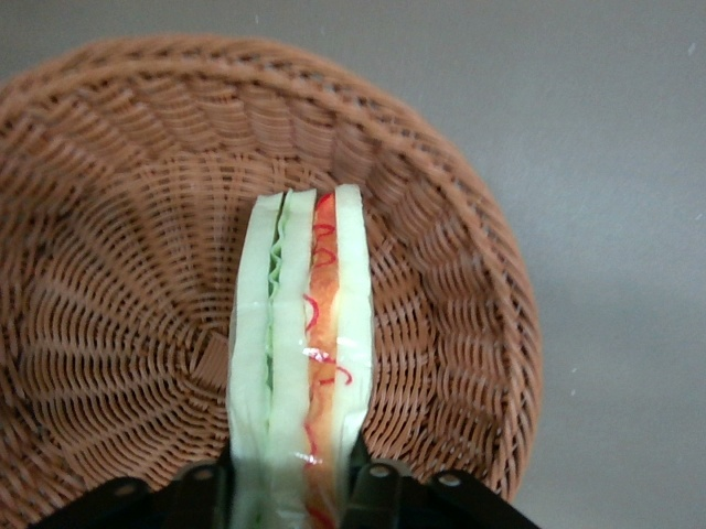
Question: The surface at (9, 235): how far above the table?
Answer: 2.4 centimetres

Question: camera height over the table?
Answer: 22.9 centimetres

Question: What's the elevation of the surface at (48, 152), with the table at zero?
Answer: 3.4 centimetres

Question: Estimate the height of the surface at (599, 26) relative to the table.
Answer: 0.0 centimetres

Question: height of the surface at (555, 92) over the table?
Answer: 0.0 centimetres

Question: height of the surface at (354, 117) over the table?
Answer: 5.2 centimetres

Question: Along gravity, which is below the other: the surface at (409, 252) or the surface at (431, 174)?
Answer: The surface at (409, 252)

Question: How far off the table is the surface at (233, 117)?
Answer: 3.2 centimetres

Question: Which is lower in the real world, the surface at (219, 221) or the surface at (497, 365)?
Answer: The surface at (219, 221)

